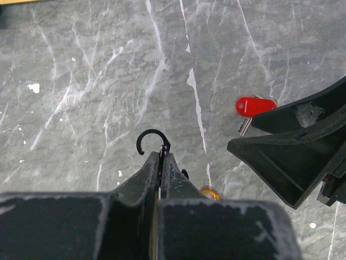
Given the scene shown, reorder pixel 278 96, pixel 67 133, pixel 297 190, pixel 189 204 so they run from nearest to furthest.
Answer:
pixel 189 204 < pixel 297 190 < pixel 67 133 < pixel 278 96

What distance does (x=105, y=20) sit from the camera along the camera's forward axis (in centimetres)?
24.4

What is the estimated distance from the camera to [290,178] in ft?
0.553

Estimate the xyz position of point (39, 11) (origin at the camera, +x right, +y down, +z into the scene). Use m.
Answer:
(-0.152, -0.137, 0.239)

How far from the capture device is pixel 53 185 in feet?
0.767

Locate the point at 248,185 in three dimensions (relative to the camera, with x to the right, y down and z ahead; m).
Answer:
(0.090, 0.064, 0.250)

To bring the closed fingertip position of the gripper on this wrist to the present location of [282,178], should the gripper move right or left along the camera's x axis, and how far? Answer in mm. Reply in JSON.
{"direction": "right", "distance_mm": 94}

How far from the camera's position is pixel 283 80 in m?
0.258

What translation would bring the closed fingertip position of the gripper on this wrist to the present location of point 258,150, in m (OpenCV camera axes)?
(0.075, -0.002, 0.038)

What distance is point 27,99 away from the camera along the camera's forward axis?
0.235 metres

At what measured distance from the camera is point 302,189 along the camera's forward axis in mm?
163

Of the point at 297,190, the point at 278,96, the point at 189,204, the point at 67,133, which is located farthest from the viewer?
the point at 278,96

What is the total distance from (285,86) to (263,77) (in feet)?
0.098

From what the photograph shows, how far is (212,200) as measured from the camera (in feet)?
0.111

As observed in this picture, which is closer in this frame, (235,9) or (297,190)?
(297,190)

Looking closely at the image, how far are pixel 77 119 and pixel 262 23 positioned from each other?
249mm

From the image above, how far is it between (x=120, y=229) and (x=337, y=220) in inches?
12.27

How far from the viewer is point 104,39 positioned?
24.4cm

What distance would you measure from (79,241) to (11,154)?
26.0 cm

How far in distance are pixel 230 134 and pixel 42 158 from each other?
0.707 feet

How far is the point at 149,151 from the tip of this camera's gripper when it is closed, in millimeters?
98

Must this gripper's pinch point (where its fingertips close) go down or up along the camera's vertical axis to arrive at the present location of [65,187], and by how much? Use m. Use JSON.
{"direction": "down", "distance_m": 0.043}

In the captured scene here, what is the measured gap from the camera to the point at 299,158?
0.162 metres

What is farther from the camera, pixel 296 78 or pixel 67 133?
pixel 296 78

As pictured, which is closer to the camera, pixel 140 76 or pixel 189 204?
pixel 189 204

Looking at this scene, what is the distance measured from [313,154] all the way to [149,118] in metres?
0.161

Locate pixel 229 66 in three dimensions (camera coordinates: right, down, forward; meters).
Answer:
(0.069, -0.078, 0.254)
